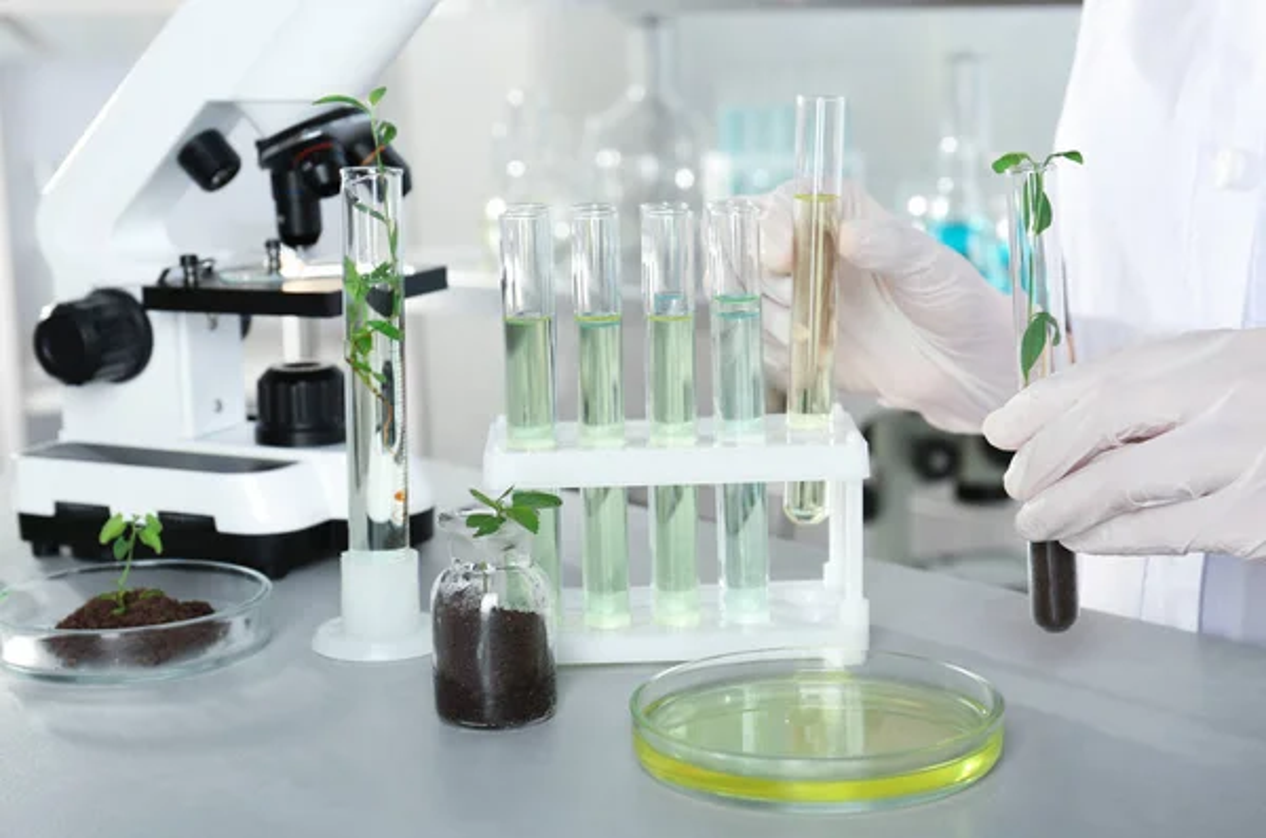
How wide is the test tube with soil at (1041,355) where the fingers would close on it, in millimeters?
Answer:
18 millimeters
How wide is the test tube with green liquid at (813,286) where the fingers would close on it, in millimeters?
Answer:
14 millimeters
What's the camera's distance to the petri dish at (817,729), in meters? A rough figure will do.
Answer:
0.78 meters
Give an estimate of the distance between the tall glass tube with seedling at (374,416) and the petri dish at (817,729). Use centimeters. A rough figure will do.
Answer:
20 centimeters
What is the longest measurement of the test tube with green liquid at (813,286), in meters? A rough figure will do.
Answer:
0.14 meters
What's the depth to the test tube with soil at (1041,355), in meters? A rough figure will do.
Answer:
0.85 meters
